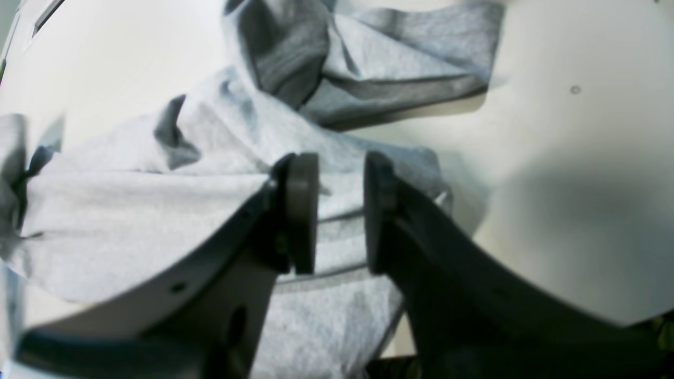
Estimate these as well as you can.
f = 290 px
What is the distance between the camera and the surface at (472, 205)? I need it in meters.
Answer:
The camera is 0.191 meters from the surface at (472, 205).
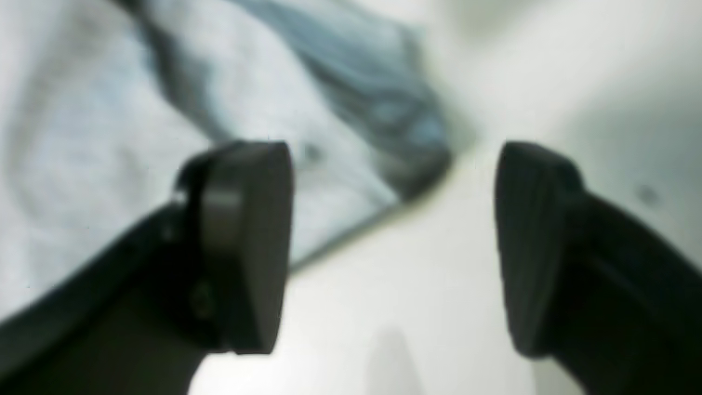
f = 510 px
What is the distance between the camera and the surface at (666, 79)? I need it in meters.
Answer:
The camera is 0.147 meters from the surface at (666, 79).
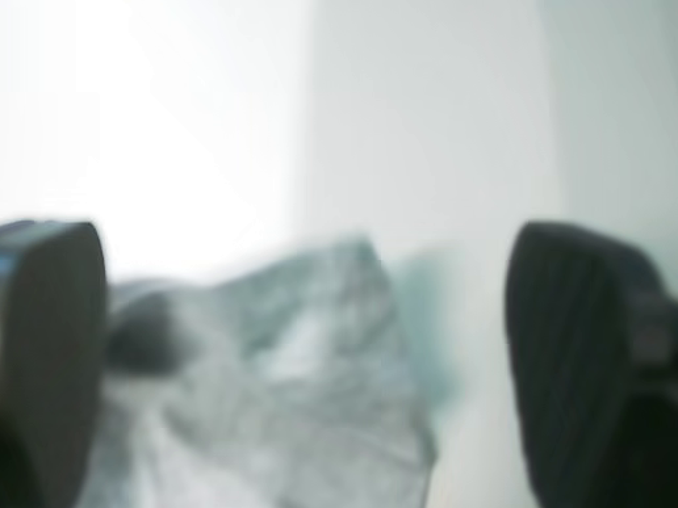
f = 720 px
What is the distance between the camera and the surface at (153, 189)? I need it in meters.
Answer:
The camera is 0.324 meters from the surface at (153, 189).
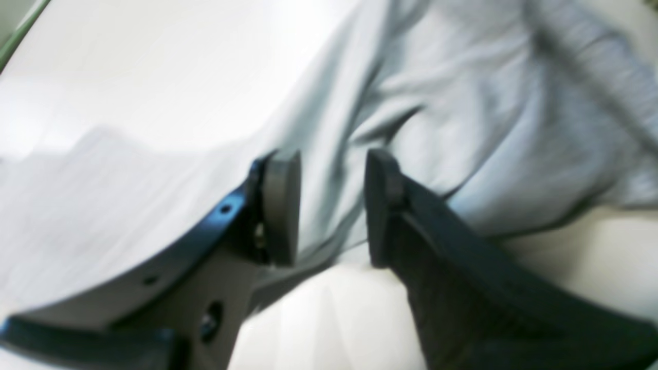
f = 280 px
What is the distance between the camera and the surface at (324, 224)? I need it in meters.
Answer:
The camera is 0.199 meters from the surface at (324, 224).
